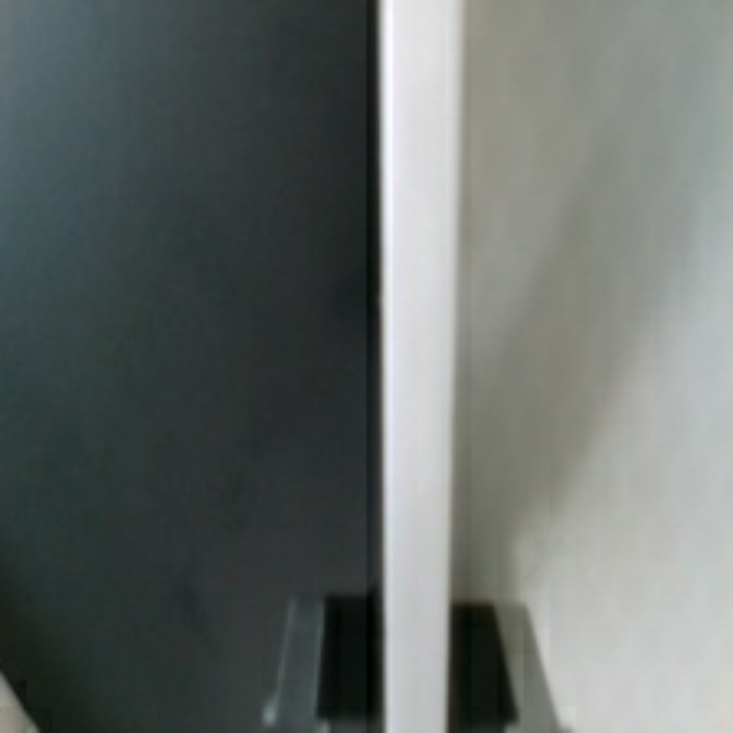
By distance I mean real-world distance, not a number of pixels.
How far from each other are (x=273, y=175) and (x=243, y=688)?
7.3cm

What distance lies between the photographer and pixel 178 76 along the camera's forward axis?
0.098 meters

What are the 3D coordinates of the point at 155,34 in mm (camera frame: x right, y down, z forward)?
(-41, -35, 98)

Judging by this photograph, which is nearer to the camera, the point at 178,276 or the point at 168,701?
the point at 178,276

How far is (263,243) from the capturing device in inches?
4.07

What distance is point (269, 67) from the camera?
0.312 ft

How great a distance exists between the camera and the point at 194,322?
109 millimetres

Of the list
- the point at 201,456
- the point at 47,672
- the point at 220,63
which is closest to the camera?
the point at 220,63

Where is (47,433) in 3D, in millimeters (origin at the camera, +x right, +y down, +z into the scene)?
(-76, 10, 122)

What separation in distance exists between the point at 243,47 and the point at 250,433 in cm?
4.6

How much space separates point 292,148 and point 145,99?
29 mm

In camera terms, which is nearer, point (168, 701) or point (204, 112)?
point (204, 112)

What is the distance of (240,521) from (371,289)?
1.75 inches

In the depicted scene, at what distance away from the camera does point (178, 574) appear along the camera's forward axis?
0.409 feet

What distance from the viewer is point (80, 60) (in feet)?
0.330

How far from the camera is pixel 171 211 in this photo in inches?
4.10

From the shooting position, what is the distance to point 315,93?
0.313ft

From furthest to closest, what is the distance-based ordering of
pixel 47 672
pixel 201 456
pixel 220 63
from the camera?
1. pixel 47 672
2. pixel 201 456
3. pixel 220 63

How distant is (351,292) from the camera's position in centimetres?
10.4

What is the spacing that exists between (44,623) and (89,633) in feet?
0.044

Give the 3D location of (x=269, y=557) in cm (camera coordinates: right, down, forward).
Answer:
(-2.4, 2.6, 12.0)
